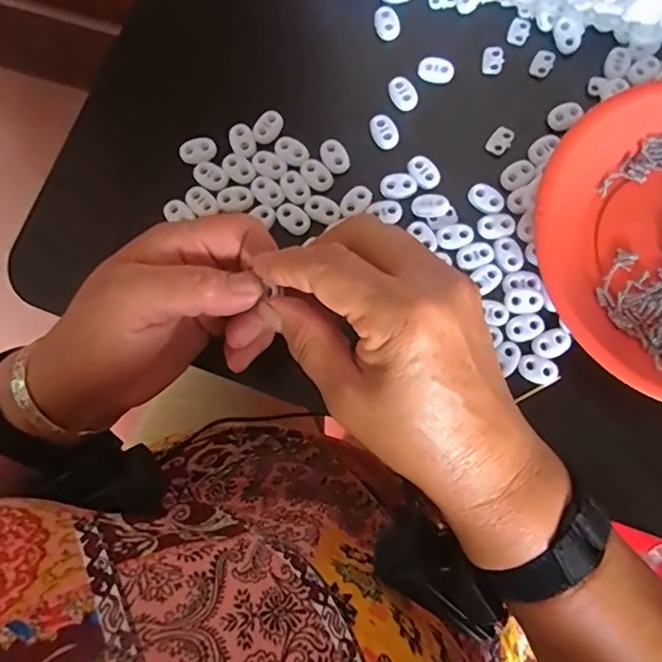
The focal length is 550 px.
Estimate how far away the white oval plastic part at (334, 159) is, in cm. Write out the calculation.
Endpoints: (324, 142), (346, 171)
Physical span ≈ 2.3 cm
Span in the image = sqrt((346 - 324)^2 + (171 - 142)^2) = 36 px
Distance from the camera = focal length * physical span / span in the image = 550 * 2.3 / 36 = 35.1 cm
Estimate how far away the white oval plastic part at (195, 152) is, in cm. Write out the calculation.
Endpoints: (178, 151), (217, 151)
Physical span ≈ 2.4 cm
Span in the image = 217 - 178 = 39 px
Distance from the camera = focal length * physical span / span in the image = 550 * 2.4 / 39 = 33.8 cm
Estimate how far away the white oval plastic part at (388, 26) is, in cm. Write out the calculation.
Endpoints: (387, 6), (387, 41)
Physical span ≈ 2.4 cm
Span in the image = 41 - 6 = 35 px
Distance from the camera = focal length * physical span / span in the image = 550 * 2.4 / 35 = 37.7 cm
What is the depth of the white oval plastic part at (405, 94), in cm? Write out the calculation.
Endpoints: (403, 76), (403, 111)
Physical span ≈ 2.3 cm
Span in the image = 111 - 76 = 35 px
Distance from the camera = focal length * physical span / span in the image = 550 * 2.3 / 35 = 36.1 cm
